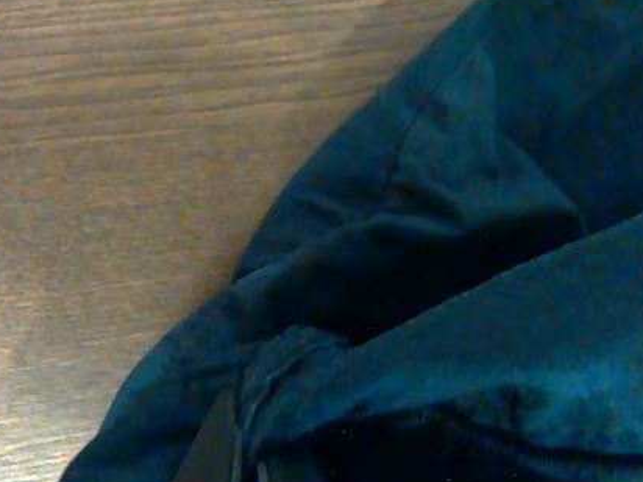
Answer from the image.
Depth reading at the point at (448, 106)? Measure in cm. Digits only.
Answer: 19.3
What's the camera's distance to the shorts @ (504, 267)? Measure in cm. Digits only.
Answer: 19.5
What's the depth to the point at (164, 36)? Measure in cm. Digits only.
Answer: 18.2
Depth to the point at (177, 301), please. Measure in cm. Digits only.
Answer: 17.8
